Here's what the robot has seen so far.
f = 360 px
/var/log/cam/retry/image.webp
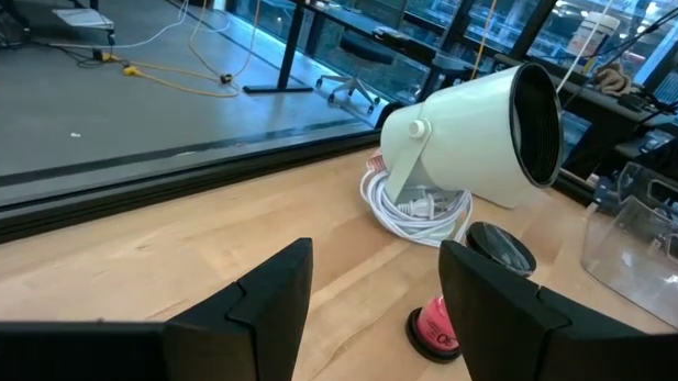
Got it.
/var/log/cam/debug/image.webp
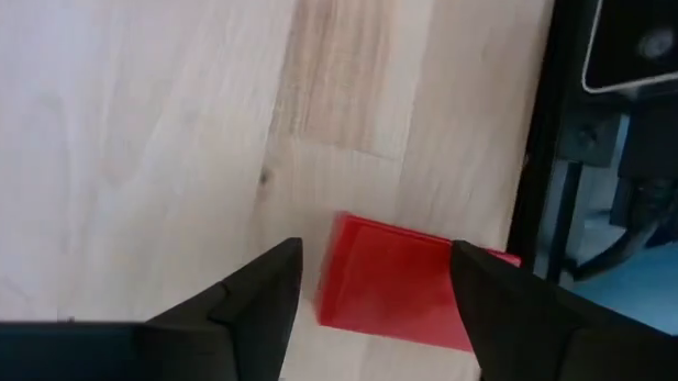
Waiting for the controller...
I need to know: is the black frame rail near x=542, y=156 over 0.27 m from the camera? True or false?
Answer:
False.
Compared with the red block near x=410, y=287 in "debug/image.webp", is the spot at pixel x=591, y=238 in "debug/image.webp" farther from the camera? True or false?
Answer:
True.
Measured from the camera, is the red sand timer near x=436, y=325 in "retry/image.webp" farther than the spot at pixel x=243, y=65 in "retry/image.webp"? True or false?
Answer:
False.
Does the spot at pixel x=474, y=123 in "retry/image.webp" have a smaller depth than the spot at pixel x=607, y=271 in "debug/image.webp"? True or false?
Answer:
False.
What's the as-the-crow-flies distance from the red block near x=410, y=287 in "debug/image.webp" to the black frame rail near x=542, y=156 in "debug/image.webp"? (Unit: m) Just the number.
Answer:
0.073
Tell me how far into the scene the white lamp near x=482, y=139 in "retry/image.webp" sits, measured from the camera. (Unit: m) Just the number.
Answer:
0.294
